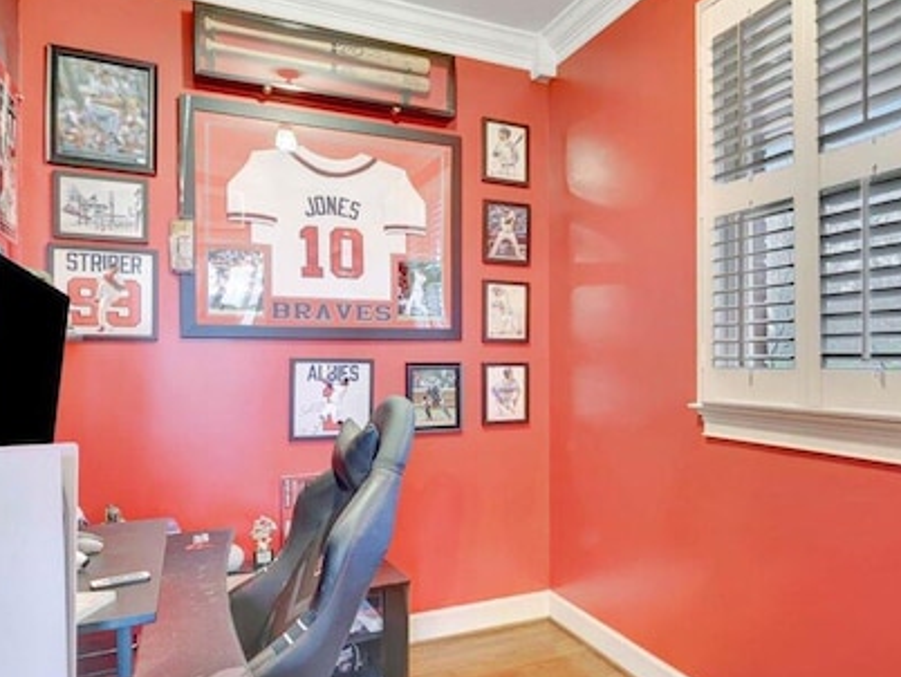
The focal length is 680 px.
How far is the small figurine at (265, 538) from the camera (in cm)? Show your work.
Edges: (265, 515), (259, 569)
Actual size ≈ 20.6 cm
Apparent size = √((265 - 259)² + (569 - 515)²) = 54 px
Distance = focal length × actual size / apparent size = 680 × 20.6 / 54 = 259.4 cm
